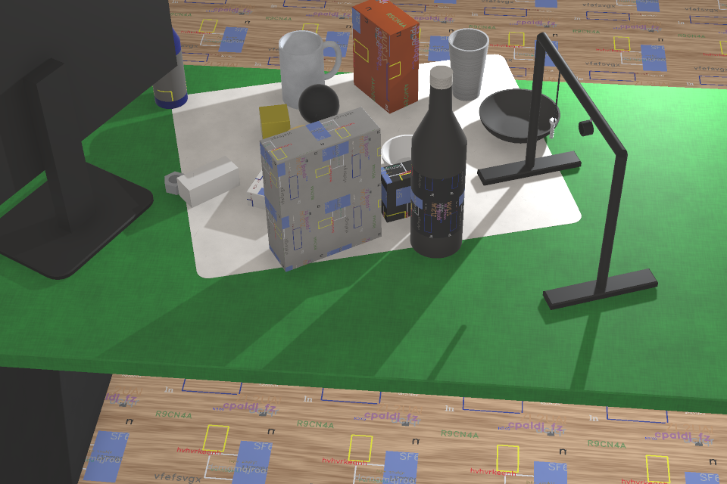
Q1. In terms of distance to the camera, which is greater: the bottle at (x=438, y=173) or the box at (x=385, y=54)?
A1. The box.

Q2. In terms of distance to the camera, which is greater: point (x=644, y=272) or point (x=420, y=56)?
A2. Point (x=420, y=56).

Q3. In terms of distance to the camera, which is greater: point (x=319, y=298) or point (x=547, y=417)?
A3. Point (x=547, y=417).

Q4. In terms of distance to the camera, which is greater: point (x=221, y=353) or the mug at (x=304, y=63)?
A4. The mug at (x=304, y=63).

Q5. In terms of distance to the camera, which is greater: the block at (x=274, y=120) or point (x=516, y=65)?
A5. Point (x=516, y=65).

